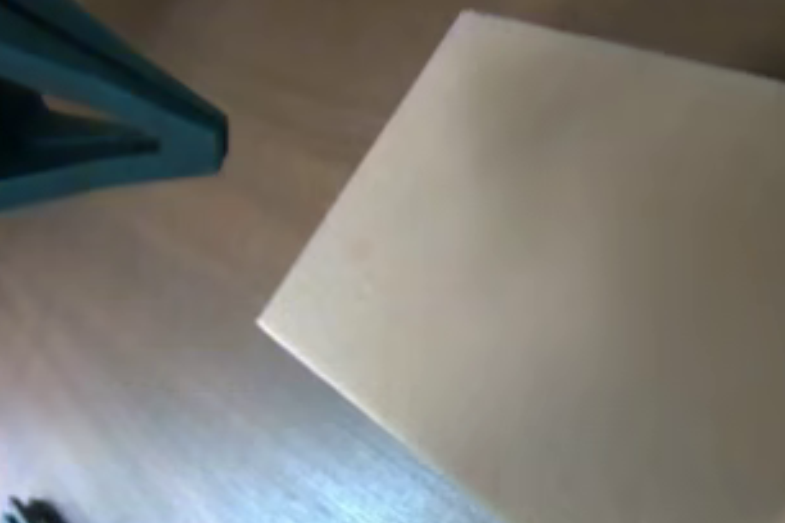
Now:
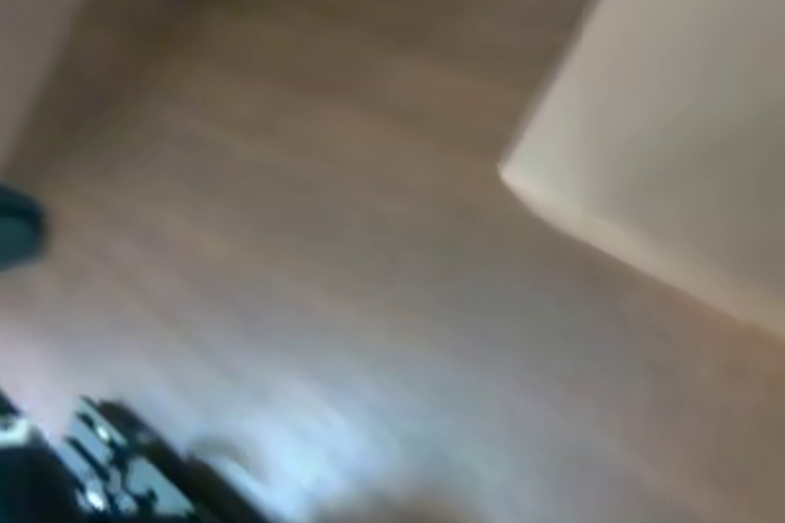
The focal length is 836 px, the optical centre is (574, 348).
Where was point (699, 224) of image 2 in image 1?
[462, 420]
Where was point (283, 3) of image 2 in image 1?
[198, 87]
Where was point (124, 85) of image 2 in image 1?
hidden
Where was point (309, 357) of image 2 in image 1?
[206, 470]
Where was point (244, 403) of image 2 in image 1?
[151, 514]
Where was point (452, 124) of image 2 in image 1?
hidden
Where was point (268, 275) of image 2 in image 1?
[175, 378]
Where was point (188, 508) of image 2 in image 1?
out of view
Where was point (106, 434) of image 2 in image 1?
out of view
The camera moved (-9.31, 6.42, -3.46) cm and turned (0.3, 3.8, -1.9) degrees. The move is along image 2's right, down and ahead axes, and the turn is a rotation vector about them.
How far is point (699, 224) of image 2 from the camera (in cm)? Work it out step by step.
In image 1: (462, 420)
Lens distortion: small
Without the rotation = (462, 420) rotated by (-0.3, -3.8, 1.9) degrees = (402, 421)
Parallax in x = 402 - 699 = -297 px
Pixels from centre = 402 - 574 = -172 px
Depth = (focal length × move right - pixels from centre × move ahead) / parallax = (836 × (-9.31) - (-172) × (-3.46)) / (-297) = (-7783.16 - 595.12) / (-297) = -8378.28 / (-297) = 28.2 cm
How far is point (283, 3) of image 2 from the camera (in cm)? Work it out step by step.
In image 1: (198, 87)
Lens distortion: small
Without the rotation = (198, 87) rotated by (-0.3, -3.8, 1.9) degrees = (139, 70)
Parallax in x = 139 - 283 = -144 px
Pixels from centre = 139 - 574 = -435 px
Depth = (focal length × move right - pixels from centre × move ahead) / parallax = (836 × (-9.31) - (-435) × (-3.46)) / (-144) = (-7783.16 - 1505.1) / (-144) = -9288.26 / (-144) = 64.5 cm
